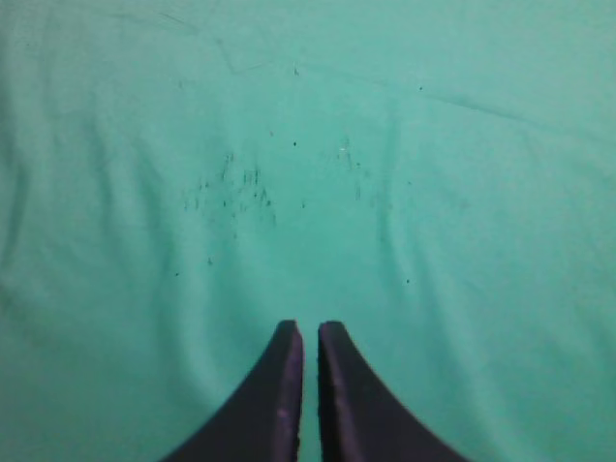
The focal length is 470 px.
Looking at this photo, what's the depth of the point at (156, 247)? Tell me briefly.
Approximately 29.6cm.
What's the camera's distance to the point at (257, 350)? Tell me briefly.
About 27.9cm.
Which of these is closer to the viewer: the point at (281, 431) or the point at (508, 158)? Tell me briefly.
The point at (281, 431).
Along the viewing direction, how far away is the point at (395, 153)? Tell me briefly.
About 31.3cm.
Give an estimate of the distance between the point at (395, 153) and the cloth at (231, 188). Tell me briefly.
11.0cm
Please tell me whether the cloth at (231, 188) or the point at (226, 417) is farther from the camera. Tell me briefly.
The cloth at (231, 188).
